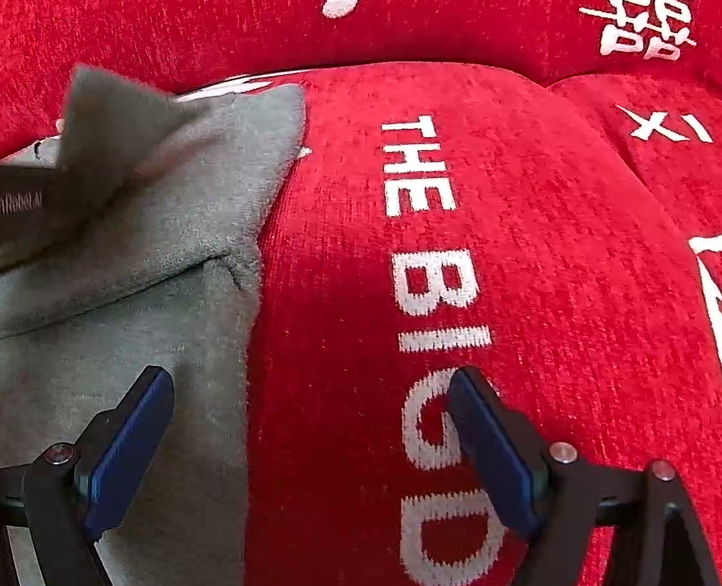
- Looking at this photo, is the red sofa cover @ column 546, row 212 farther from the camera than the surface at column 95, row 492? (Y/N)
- Y.
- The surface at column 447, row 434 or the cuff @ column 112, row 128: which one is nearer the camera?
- The surface at column 447, row 434.
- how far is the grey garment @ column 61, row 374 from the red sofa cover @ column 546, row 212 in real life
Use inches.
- 9.2 inches.
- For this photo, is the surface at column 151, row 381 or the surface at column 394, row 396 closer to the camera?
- The surface at column 151, row 381.
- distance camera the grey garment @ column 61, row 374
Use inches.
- 5.0 inches.
